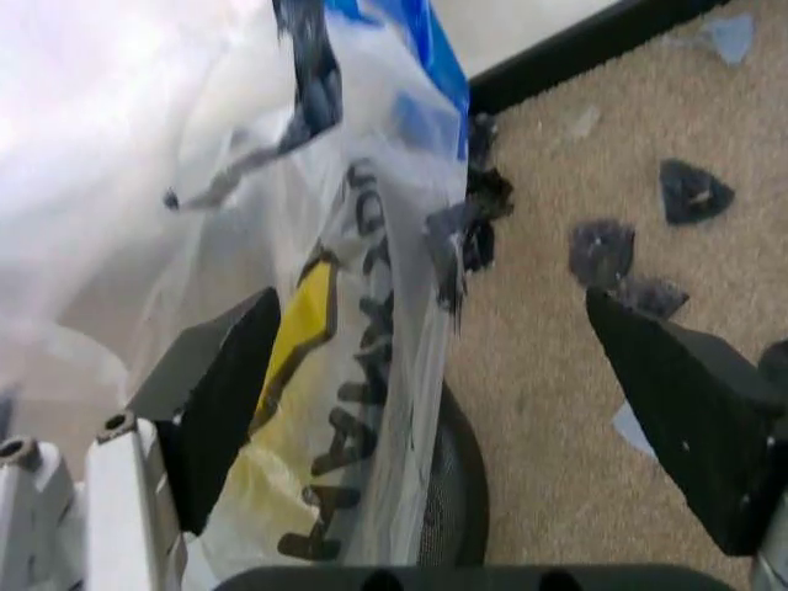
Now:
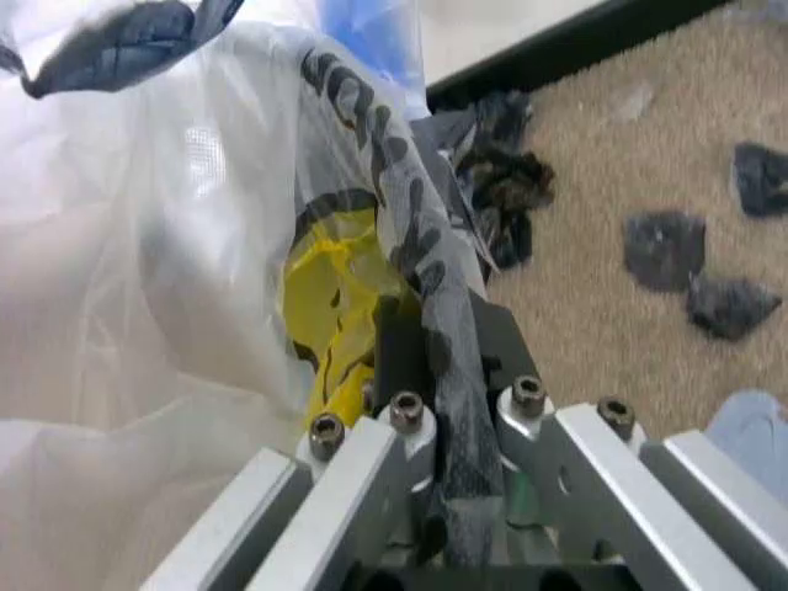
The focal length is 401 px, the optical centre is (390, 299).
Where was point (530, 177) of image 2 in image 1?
[493, 192]
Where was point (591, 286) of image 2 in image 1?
[541, 286]
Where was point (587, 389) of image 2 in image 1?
[534, 374]
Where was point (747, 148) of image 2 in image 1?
[670, 164]
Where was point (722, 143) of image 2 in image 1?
[654, 158]
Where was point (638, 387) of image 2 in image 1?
[574, 371]
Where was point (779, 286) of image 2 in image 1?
[690, 283]
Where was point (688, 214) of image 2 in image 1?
[623, 222]
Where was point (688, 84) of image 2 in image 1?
[631, 105]
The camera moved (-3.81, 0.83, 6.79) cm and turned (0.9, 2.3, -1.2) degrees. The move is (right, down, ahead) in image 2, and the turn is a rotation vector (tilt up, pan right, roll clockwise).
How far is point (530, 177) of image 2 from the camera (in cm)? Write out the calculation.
Same point in image 1: (493, 192)
Lens distortion: small, but non-square pixels can throw off triangulation
Depth by eye ~ 40.8 cm
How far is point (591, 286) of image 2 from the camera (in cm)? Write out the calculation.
Same point in image 1: (541, 286)
Lens distortion: small
With the camera's turn undone = (541, 286) rotated by (-0.9, -2.3, 1.2) degrees = (523, 295)
Disparity in x = 523 - 591 = -68 px
Pixels from centre = 523 - 390 = 133 px
Depth = (focal length * move right - pixels from centre * move ahead) / disparity = (401 * (-3.81) - 133 * 6.79) / (-68) = (-1527.81 - 903.07) / (-68) = -2430.88 / (-68) = 35.7 cm
